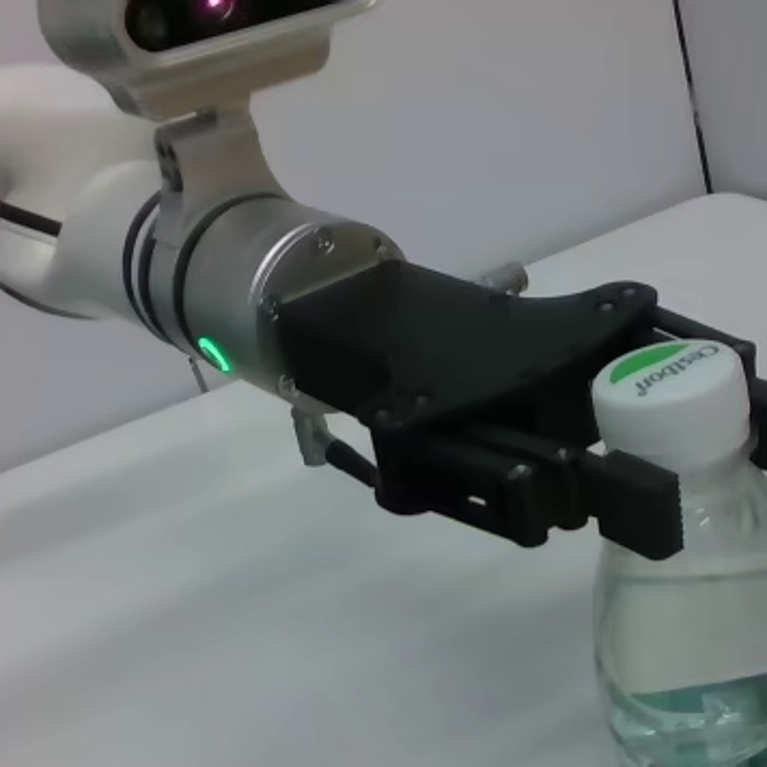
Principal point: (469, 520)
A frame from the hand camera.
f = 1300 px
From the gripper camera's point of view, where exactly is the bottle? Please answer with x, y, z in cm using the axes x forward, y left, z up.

(28.9, -5.8, -3.5)

